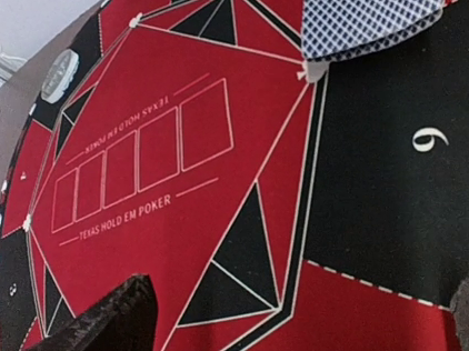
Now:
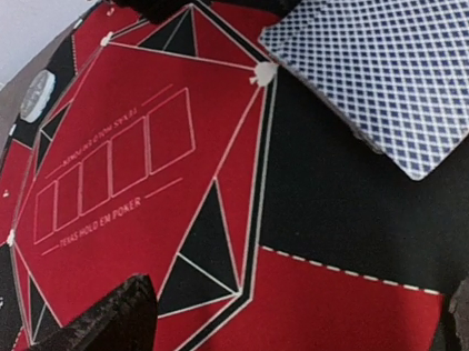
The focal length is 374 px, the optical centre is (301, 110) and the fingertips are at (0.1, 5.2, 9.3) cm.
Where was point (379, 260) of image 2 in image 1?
[435, 283]
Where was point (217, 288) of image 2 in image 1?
[254, 301]
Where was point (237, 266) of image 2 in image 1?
[278, 279]
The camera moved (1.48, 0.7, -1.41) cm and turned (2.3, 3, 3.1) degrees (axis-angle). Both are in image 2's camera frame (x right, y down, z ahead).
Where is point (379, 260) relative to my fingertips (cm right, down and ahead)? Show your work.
Match in image 1: (435, 283)
Lens distortion: too large to triangulate
Depth by eye ~ 12.6 cm
Right of the camera ~ 2.8 cm
Down from the camera ~ 5.4 cm
From the fingertips = (right, down, depth) - fingertips = (2.8, 5.4, 12.6) - (0.1, 5.2, 9.3) = (2.7, 0.2, 3.3) cm
Would the fingertips close on that exact spot? no
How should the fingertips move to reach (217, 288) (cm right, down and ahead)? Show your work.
Match in image 1: (254, 301)
Lens distortion: large, but it has little effect on this depth
Corrected for the turn = (254, 301) rotated by (-2.3, -3, -3.1) degrees = (244, 325)
Disparity in y = 325 - 288 = 37 px
Pixels from centre = 325 - 110 = 215 px
Depth = (focal length * move down - pixels from centre * move ahead) / disparity = (374 * 0.7 - 215 * (-1.41)) / 37 = (261.8 - (-303.15)) / 37 = 564.95 / 37 = 15.3 cm
Right of the camera ~ -3.8 cm
Down from the camera ~ 8.0 cm
From the fingertips = (right, down, depth) - fingertips = (-3.8, 8.0, 15.3) - (0.1, 5.2, 9.3) = (-3.9, 2.8, 6.0) cm
Would the fingertips close on that exact spot? no
